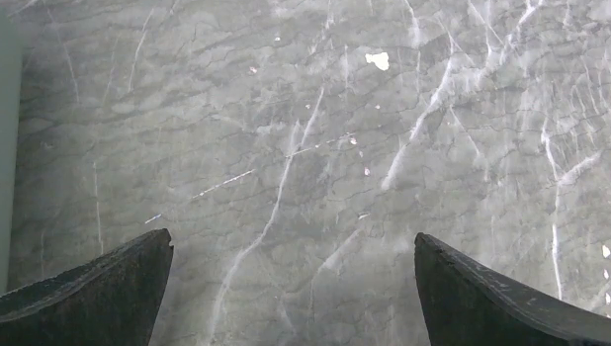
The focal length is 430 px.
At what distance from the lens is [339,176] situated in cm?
19.1

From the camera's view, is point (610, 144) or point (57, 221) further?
point (610, 144)

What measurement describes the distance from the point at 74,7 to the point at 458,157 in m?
0.20

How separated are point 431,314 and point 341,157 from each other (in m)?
0.09

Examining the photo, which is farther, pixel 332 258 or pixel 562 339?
pixel 332 258

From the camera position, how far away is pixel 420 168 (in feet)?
0.64

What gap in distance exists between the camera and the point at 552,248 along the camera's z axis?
0.18 meters

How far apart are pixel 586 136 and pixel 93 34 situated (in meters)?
0.25

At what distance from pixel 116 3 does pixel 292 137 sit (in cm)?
11.8

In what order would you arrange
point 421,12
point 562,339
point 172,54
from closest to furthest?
point 562,339 → point 172,54 → point 421,12

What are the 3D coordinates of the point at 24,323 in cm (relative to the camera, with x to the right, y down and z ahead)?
(-4.9, 2.6, 7.3)

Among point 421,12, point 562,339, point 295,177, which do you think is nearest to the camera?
point 562,339

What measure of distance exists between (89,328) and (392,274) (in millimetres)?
118

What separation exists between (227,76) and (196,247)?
0.276 feet

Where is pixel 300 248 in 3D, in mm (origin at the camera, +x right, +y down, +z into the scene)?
(-2, 32, 177)

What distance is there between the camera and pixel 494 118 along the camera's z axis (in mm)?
208

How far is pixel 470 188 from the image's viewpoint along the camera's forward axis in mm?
193

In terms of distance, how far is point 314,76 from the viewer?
0.21 meters

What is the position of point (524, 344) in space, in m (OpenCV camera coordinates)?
(0.038, 0.030, 0.072)

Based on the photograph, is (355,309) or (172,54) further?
(172,54)

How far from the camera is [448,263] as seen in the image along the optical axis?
0.11 metres

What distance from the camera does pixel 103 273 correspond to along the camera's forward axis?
0.10 meters

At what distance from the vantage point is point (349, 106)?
0.674ft
